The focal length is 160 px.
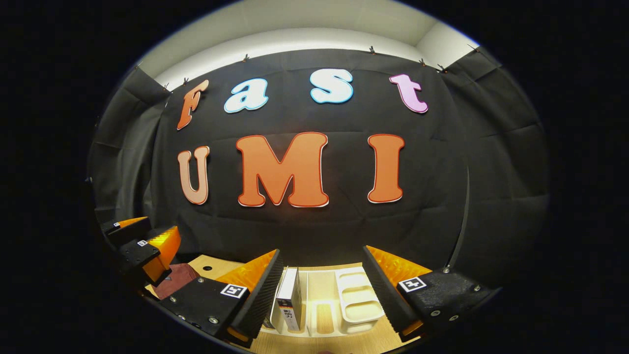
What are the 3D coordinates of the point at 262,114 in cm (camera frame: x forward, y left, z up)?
(59.9, 22.5, 32.1)

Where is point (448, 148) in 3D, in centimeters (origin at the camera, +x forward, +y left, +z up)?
(58.0, -67.9, 18.5)

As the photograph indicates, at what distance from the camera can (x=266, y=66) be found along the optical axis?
0.608m

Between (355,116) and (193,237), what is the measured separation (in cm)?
108.8

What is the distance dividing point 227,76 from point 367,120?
82.1 centimetres

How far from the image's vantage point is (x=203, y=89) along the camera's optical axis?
62.2 cm

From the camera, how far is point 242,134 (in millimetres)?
599

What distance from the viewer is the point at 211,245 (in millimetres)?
650

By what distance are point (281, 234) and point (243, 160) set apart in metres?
0.384

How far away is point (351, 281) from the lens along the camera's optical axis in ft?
1.153

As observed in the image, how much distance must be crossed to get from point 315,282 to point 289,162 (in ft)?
1.591

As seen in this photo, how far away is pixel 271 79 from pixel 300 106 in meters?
0.256

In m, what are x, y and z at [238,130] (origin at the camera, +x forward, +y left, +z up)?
(0.599, 0.332, 0.246)

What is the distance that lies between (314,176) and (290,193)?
118 millimetres

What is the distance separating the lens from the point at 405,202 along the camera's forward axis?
1.996 ft

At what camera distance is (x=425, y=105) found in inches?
22.52

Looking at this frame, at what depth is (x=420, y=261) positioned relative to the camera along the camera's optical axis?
652 mm

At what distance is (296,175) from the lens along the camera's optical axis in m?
0.588
